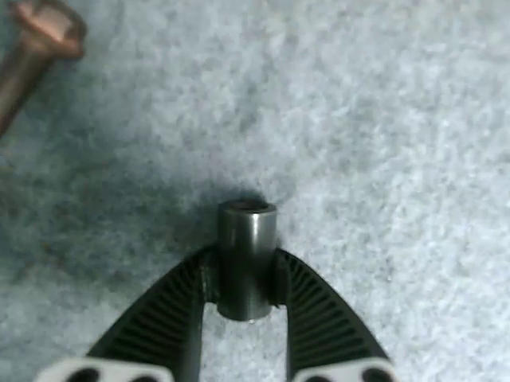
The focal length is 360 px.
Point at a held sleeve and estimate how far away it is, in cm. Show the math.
Pixel: (248, 227)
Opposite edges: (242, 321), (249, 198)
Apparent span = √((249 − 242)² + (321 − 198)²) = 123 px
True span ≈ 3.7 cm
Distance from the camera = focal length × true span / apparent span = 360 × 3.7 / 123 = 10.8 cm
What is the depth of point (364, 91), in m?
0.11
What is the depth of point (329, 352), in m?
0.08
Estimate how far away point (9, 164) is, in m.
0.11
